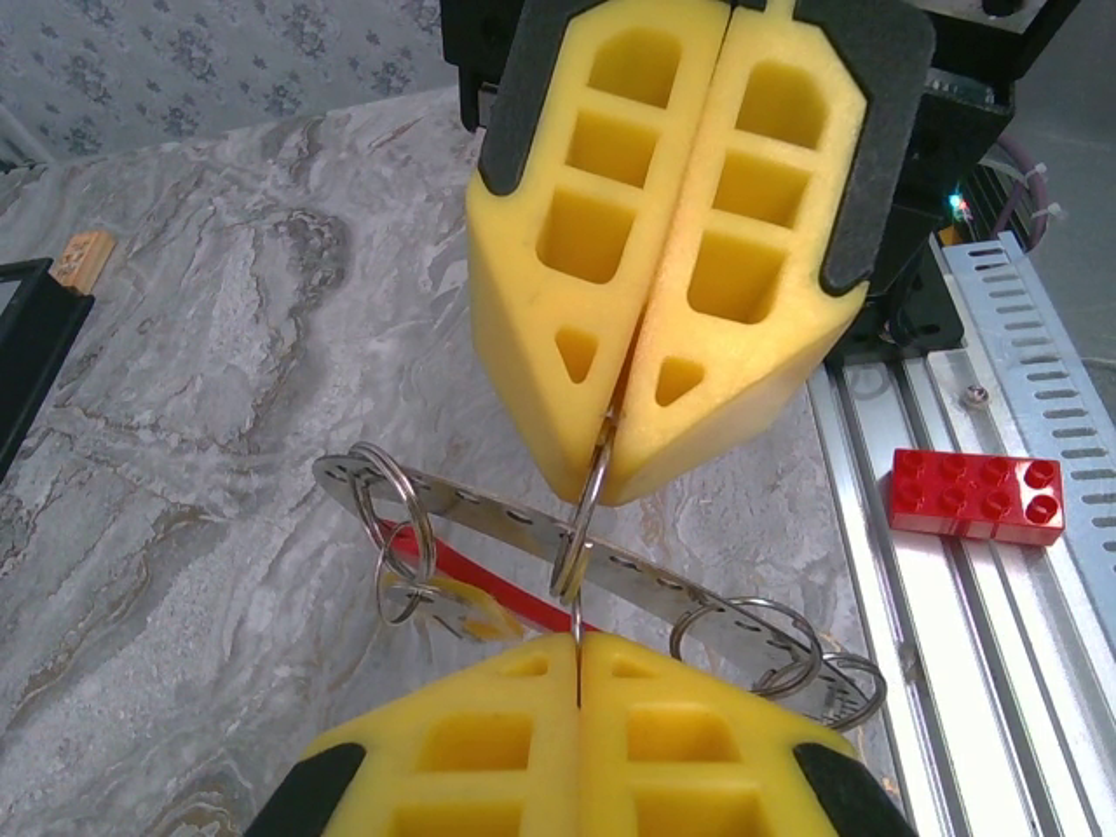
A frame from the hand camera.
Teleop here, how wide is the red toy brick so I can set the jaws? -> 35 millimetres.
